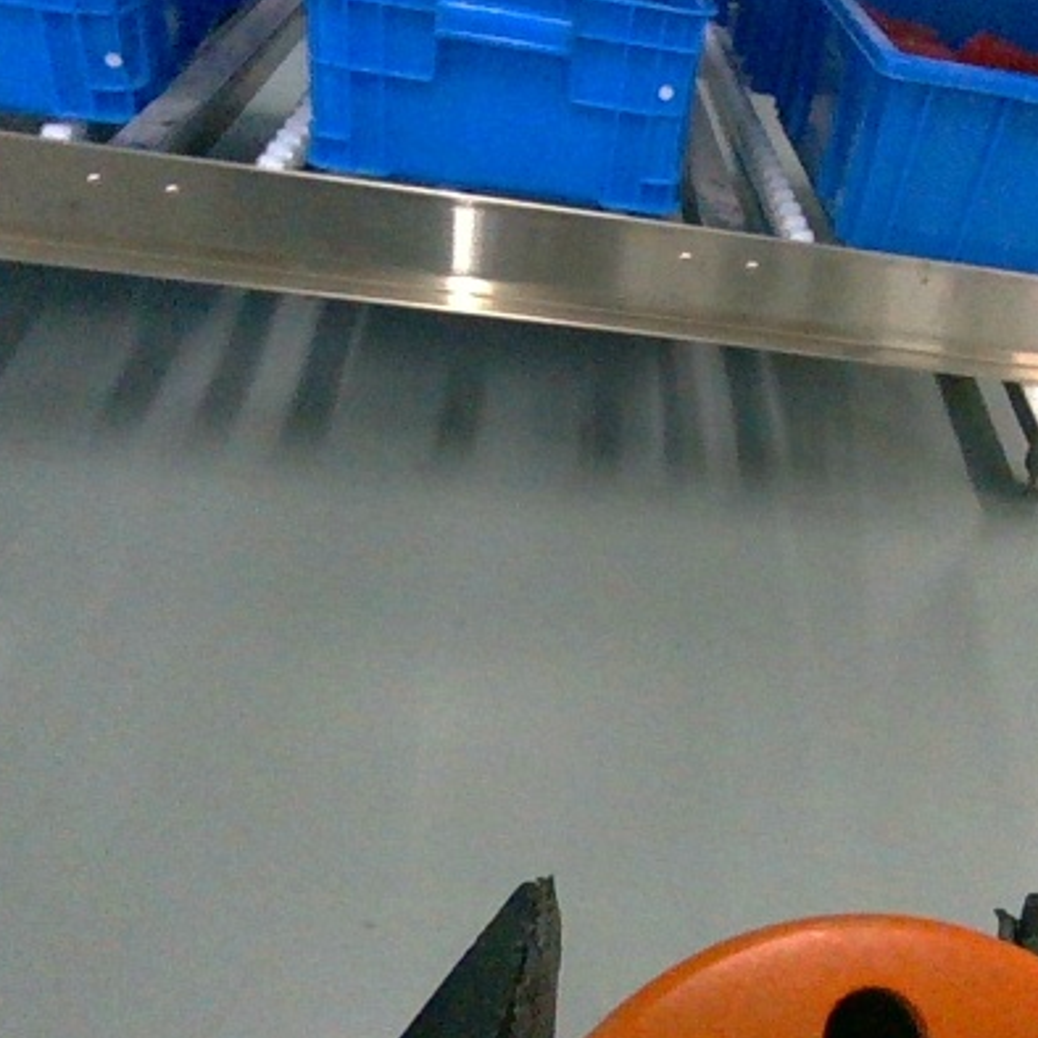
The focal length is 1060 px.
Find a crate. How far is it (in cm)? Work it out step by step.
Pixel: (549, 93)
Endpoints: (314, 101), (688, 101)
Apparent size = 688 - 314 = 374 px
True size: about 30.2 cm
Distance = focal length * true size / apparent size = 1060 * 30.2 / 374 = 85.6 cm
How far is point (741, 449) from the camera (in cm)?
131.2
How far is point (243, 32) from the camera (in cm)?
109.6
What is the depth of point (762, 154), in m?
1.135
